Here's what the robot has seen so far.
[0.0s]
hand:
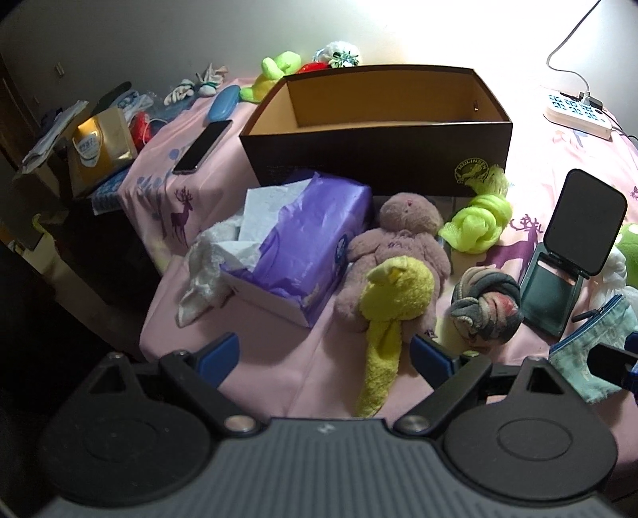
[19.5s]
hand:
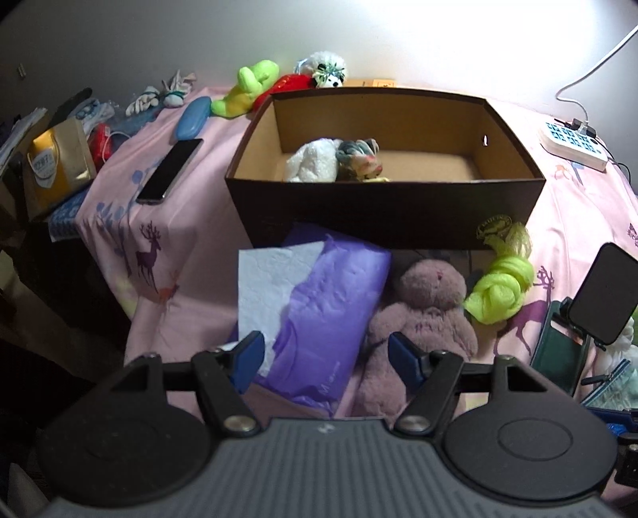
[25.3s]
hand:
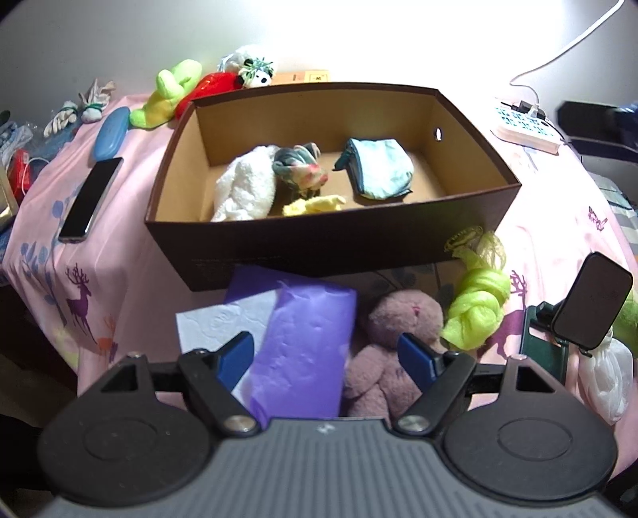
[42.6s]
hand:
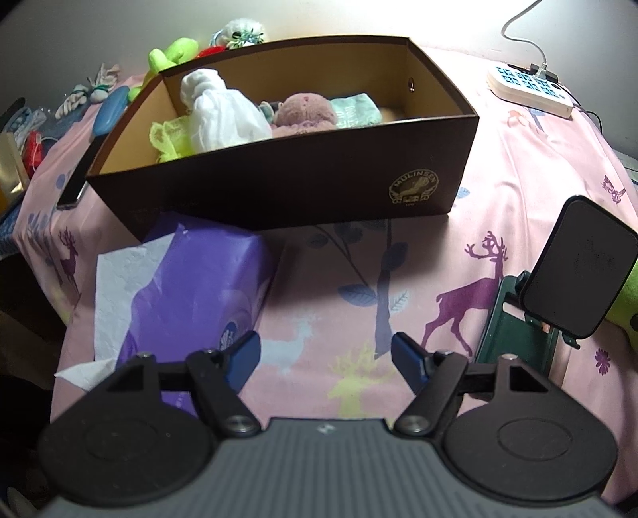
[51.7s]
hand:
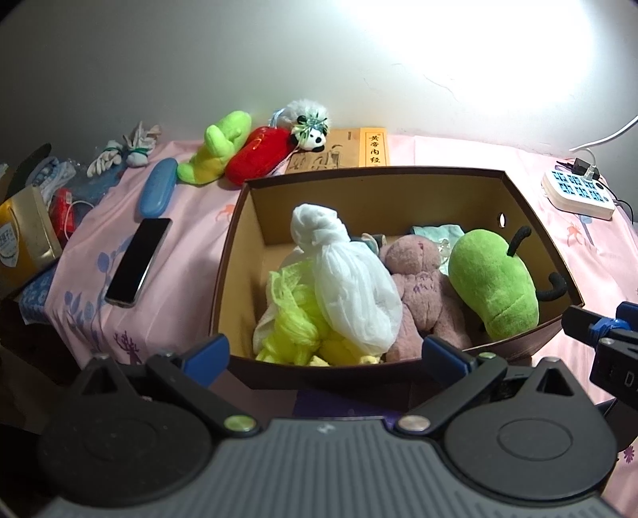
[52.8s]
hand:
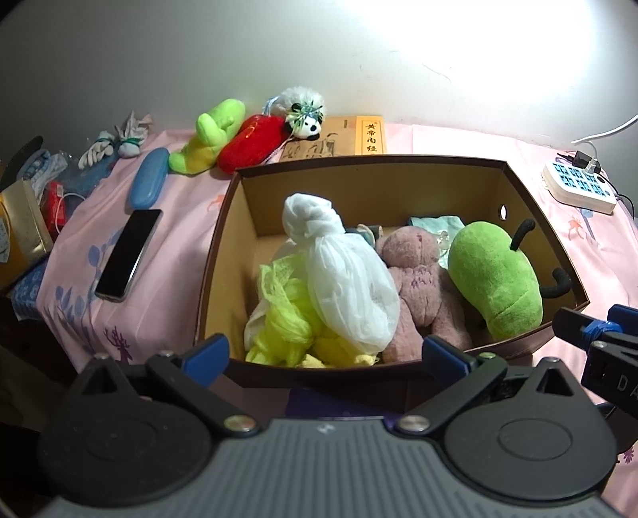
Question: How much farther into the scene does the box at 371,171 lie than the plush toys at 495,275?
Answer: About 9.4 cm.

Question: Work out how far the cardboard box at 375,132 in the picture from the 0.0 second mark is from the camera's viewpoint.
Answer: About 28.1 cm.

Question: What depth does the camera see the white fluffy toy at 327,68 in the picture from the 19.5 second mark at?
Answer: About 54.6 cm.

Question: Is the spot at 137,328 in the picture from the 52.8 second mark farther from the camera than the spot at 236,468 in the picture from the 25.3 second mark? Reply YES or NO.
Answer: YES.

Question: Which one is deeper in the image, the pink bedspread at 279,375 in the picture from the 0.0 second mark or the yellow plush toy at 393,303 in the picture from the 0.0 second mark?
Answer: The pink bedspread.

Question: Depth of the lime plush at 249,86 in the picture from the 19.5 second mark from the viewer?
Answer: About 52.3 cm.

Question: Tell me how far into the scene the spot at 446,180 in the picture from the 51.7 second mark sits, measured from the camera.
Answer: About 33.1 cm.

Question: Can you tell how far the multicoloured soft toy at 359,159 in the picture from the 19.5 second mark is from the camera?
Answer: About 35.3 cm.

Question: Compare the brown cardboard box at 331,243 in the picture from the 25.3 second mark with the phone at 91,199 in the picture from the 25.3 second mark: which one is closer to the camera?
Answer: The brown cardboard box.

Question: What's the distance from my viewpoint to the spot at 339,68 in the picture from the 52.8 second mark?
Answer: About 48.2 cm.

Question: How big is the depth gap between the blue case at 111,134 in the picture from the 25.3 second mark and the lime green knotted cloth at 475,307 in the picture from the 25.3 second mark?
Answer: About 17.3 cm.

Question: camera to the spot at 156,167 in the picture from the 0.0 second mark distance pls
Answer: About 60.6 cm.

